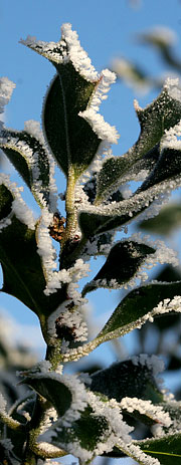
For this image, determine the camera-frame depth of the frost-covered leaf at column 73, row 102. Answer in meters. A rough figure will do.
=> 0.33 meters
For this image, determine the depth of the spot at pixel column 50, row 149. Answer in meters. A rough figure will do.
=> 0.34 meters
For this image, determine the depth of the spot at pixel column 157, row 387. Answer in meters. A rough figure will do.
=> 0.36 meters
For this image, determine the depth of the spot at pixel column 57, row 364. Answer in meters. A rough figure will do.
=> 0.31 meters
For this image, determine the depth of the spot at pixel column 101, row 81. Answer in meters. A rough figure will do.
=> 0.33 meters
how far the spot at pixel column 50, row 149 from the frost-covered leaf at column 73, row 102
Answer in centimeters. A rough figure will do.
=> 2 centimeters
